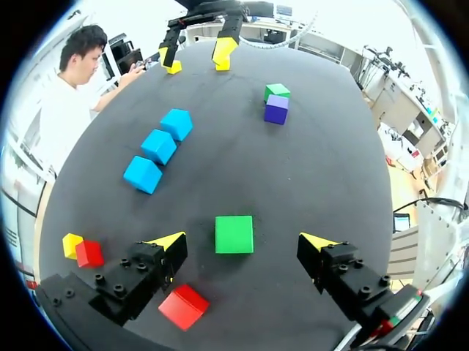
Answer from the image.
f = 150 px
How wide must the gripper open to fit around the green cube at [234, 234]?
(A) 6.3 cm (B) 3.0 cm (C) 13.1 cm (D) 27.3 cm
(B)
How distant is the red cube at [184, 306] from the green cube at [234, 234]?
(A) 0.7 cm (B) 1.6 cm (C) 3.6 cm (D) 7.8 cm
(D)
